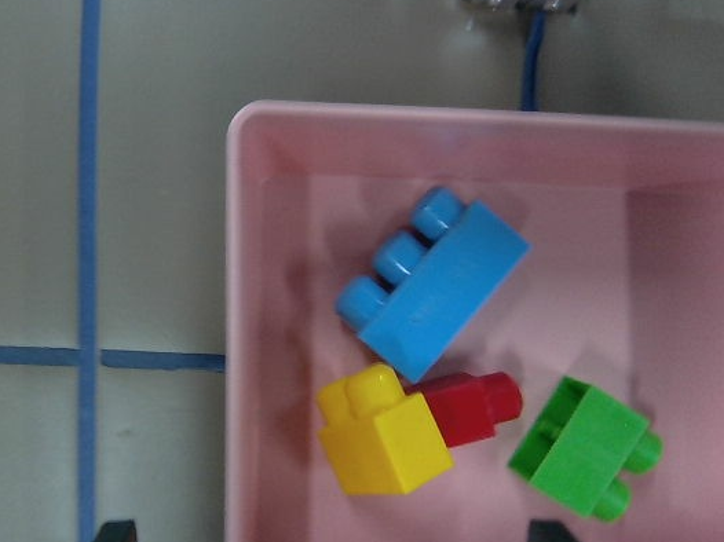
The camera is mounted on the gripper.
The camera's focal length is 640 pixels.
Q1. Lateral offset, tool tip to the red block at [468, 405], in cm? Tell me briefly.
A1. 7.9 centimeters right to line up with the red block at [468, 405].

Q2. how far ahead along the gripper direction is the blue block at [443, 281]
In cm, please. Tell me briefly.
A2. Something like 17.3 centimeters.

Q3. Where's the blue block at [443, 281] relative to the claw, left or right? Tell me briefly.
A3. Hmm, right.

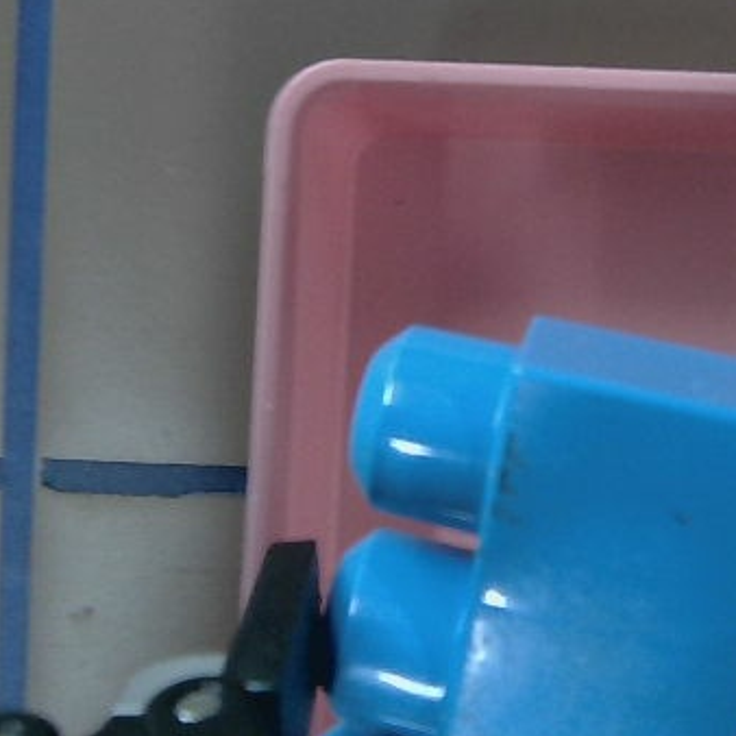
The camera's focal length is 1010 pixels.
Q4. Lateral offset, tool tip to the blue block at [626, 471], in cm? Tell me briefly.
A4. 1.3 centimeters right to line up with the blue block at [626, 471].

